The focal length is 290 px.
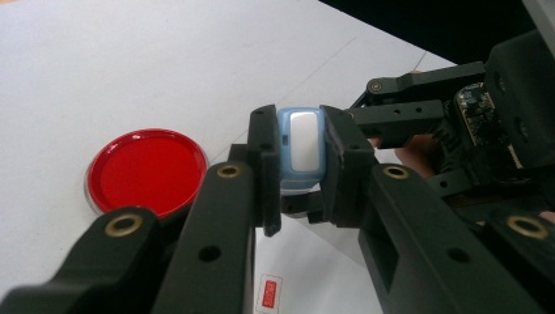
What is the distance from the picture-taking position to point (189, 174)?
19.9cm

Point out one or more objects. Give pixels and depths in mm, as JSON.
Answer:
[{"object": "blue-and-white stamp", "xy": [300, 140], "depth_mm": 101}]

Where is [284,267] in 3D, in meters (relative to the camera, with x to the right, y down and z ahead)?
(0.005, 0.072, 0.185)

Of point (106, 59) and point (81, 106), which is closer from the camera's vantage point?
point (81, 106)

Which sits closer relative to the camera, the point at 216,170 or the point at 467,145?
the point at 216,170

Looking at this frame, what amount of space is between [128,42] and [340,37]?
10.45 inches

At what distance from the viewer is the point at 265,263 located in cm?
18.4

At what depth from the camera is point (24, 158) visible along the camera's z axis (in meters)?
0.197

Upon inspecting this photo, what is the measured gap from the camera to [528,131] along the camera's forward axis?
0.095 meters

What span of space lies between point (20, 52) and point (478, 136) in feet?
1.177

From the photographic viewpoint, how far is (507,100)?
102 mm

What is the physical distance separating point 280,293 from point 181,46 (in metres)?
0.268

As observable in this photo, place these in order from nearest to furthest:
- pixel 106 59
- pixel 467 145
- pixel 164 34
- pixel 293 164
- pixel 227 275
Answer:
pixel 227 275 < pixel 293 164 < pixel 467 145 < pixel 106 59 < pixel 164 34

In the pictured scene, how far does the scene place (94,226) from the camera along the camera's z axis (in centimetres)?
5.9

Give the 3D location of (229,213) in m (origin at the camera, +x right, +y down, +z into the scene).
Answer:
(-0.011, 0.013, 0.063)

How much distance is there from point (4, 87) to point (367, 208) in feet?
0.981

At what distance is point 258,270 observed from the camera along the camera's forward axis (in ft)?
0.594

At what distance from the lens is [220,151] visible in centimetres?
23.3
